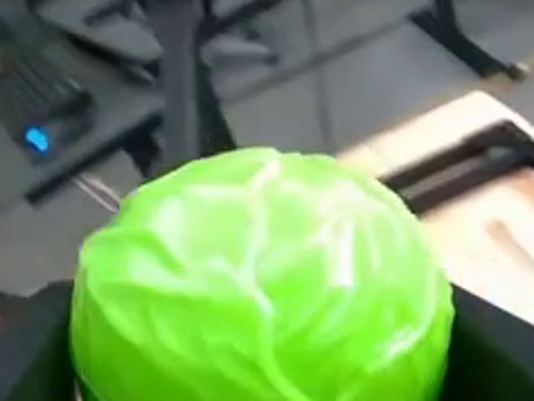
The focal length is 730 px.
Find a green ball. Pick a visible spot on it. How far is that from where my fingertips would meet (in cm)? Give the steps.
Where the fingertips would meet: pixel (256, 311), depth ≈ 10.9 cm
Green ball: pixel (267, 303), depth ≈ 8.2 cm
Ahead = object depth - fingertip depth = 8.2 - 10.9 = -2.7 cm
Right of the fingertips ≈ -0.1 cm
Down from the fingertips ≈ -0.6 cm
Distance = sqrt(ahead^2 + right^2 + down^2) = sqrt((-2.7)^2 + (-0.1)^2 + (-0.6)^2) = 2.8 cm
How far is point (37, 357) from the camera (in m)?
0.081
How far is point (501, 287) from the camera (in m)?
0.708
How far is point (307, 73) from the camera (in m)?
3.151
